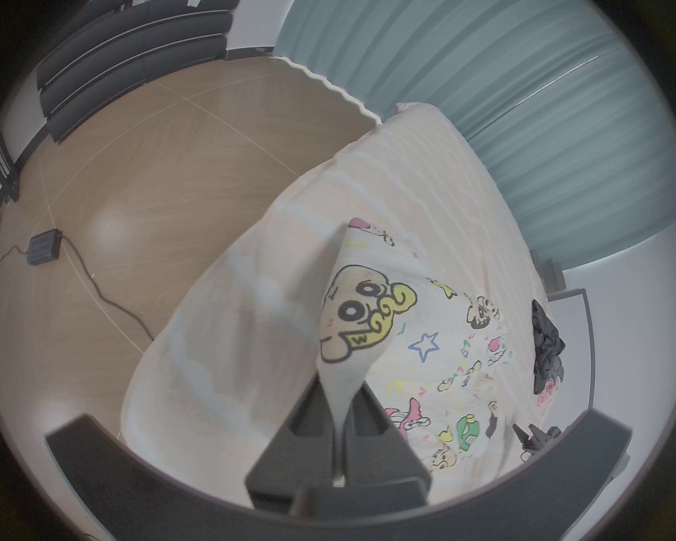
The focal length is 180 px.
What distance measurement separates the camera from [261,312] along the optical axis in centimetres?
11.8

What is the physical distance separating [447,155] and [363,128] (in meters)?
0.942

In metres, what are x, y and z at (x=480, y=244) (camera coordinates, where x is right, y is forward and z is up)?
(0.328, 0.350, 0.061)

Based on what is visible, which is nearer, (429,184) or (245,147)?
(429,184)

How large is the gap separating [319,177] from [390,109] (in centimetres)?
151.6

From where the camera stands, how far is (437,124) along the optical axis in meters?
0.543

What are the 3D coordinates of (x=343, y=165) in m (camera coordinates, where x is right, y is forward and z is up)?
(0.007, 0.217, 0.136)

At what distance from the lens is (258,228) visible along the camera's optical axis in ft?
0.498

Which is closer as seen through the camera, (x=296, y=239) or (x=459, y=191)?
(x=296, y=239)

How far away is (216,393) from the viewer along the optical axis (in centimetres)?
8.9

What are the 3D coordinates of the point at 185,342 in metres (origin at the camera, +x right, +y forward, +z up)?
(-0.111, 0.104, -0.052)

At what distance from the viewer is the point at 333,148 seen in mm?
869

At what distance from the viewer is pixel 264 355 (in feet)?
0.362

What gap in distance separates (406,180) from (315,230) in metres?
0.198

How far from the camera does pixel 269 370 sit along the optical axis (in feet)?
0.355

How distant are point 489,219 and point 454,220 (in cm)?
31.3

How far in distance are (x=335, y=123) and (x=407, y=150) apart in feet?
3.167

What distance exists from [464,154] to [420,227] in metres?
0.700

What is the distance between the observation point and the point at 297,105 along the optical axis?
86.4cm

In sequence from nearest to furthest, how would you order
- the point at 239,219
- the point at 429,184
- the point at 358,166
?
the point at 358,166 < the point at 429,184 < the point at 239,219

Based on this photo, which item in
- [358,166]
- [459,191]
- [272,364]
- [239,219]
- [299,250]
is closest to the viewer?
[272,364]

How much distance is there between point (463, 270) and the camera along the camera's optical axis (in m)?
0.272

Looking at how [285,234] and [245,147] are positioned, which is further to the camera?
[245,147]
